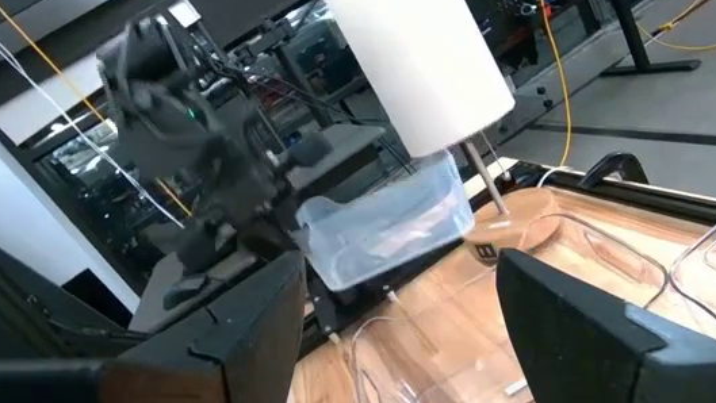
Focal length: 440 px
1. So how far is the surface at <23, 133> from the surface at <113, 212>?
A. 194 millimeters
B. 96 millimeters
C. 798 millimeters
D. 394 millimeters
C
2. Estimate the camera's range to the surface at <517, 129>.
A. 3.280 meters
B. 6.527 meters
A
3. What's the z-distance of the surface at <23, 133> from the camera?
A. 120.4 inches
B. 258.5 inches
A
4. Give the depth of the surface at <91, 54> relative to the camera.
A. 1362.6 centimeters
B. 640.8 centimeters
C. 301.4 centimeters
C
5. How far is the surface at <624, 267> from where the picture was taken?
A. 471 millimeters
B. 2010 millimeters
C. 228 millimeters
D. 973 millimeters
A
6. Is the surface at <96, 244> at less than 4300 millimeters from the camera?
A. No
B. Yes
B
